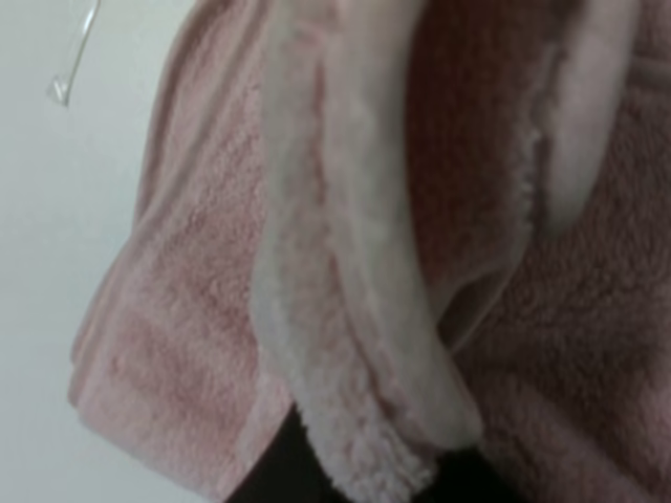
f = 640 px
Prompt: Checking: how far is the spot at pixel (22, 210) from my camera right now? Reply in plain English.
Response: The spot at pixel (22, 210) appears at a camera distance of 21.4 cm.

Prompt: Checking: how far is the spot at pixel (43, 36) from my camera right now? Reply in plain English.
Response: The spot at pixel (43, 36) appears at a camera distance of 20.5 cm.

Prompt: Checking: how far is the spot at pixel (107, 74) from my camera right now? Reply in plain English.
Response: The spot at pixel (107, 74) appears at a camera distance of 20.0 cm.

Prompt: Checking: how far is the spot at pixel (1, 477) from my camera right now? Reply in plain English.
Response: The spot at pixel (1, 477) appears at a camera distance of 22.8 cm.

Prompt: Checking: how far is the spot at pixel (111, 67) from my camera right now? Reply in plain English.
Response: The spot at pixel (111, 67) appears at a camera distance of 20.0 cm.

